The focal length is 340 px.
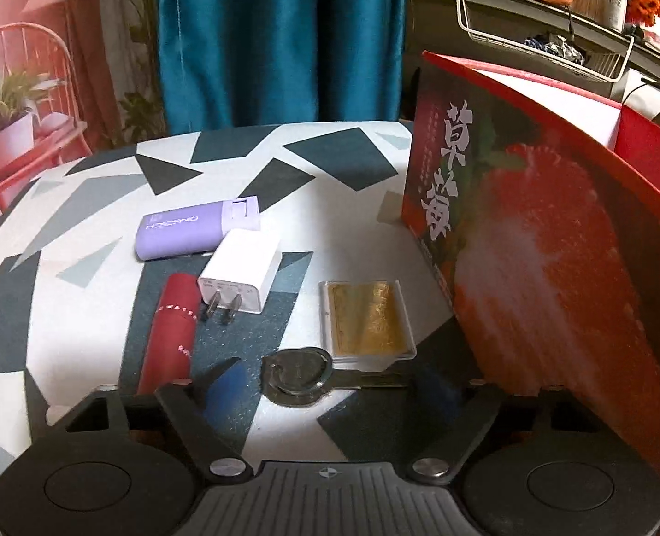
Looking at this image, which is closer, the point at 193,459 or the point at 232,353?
the point at 193,459

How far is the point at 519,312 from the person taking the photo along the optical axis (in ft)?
0.401

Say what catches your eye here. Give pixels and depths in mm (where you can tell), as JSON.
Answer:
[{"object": "plant", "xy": [8, 112]}, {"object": "purple case", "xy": [197, 227], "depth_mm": 210}, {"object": "teal curtain", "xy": [280, 47], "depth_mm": 351}, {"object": "white plug charger", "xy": [241, 273], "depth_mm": 175}, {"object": "round ring", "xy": [301, 372]}, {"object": "red strawberry box", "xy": [542, 259], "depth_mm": 106}]

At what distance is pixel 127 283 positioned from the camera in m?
0.199

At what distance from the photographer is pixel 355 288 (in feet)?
0.660

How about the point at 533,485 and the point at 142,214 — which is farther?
the point at 142,214

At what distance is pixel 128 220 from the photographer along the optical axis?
9.92 inches

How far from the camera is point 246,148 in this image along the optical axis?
352 millimetres

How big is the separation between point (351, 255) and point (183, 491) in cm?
18.5

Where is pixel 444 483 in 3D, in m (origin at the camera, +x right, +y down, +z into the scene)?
(0.022, 0.040, 0.053)

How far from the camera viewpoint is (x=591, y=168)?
7.6 centimetres

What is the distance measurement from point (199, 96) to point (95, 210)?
21.5cm

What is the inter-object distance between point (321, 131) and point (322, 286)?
259 mm

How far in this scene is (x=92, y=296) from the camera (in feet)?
0.622

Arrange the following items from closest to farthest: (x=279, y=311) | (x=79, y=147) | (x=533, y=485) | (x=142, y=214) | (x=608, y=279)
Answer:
(x=533, y=485), (x=608, y=279), (x=279, y=311), (x=142, y=214), (x=79, y=147)

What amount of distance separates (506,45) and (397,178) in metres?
0.451

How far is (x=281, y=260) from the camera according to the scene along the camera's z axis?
0.714 ft

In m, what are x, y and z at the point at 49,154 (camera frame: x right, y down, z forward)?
(-0.666, -0.283, 0.584)
